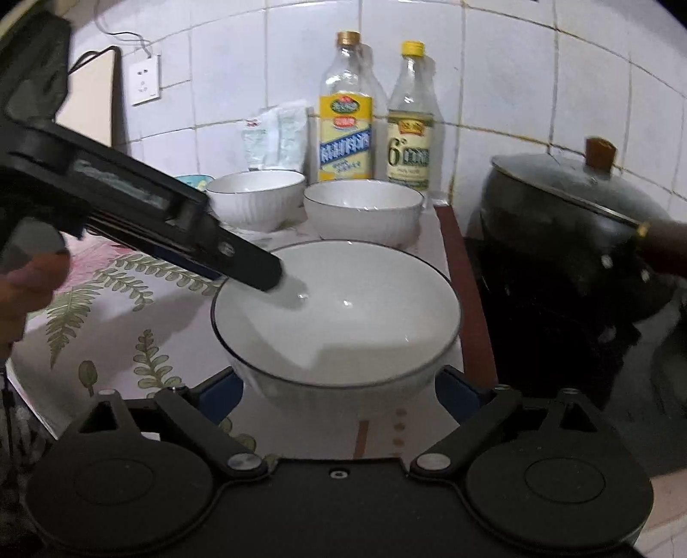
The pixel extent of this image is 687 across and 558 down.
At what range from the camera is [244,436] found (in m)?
0.152

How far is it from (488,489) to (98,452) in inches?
3.14

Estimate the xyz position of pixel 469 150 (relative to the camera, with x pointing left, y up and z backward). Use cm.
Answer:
(-19.8, 22.3, -41.9)

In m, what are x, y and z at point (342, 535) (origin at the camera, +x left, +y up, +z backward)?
(-0.001, -0.037, -0.040)

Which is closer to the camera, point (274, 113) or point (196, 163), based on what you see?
point (274, 113)

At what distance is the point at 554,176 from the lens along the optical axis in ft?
0.780

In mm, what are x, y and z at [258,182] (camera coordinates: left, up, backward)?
(108, 155, -400)

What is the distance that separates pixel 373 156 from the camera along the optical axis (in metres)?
0.420

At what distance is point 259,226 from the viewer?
34.9 centimetres

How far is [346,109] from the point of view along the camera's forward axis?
37.4cm

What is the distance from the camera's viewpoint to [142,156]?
21.21 inches

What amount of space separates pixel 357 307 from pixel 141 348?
160 mm

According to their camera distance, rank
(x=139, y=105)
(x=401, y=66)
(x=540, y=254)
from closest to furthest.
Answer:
(x=540, y=254)
(x=401, y=66)
(x=139, y=105)

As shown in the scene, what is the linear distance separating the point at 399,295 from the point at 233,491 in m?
0.138

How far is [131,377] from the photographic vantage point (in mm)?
179

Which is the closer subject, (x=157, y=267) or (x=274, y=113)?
(x=157, y=267)

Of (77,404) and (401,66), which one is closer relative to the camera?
(77,404)

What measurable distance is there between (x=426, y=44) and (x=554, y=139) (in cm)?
24.0

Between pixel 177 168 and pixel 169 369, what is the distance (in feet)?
1.673

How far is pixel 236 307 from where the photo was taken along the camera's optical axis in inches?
6.06

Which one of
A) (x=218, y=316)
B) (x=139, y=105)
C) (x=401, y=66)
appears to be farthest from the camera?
(x=139, y=105)

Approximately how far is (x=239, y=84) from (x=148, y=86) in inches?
8.33

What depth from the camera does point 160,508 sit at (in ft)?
0.130
